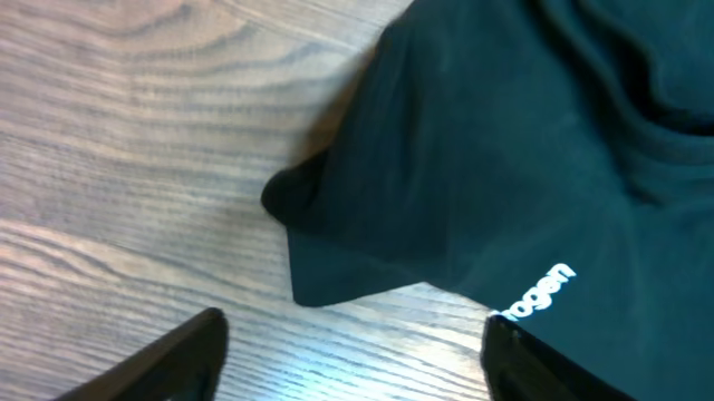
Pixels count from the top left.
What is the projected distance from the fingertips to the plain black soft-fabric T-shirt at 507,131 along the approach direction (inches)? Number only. 3.8
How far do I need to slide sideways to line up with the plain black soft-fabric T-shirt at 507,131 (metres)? right: 0.071
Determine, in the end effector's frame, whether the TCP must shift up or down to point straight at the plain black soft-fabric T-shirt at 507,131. up
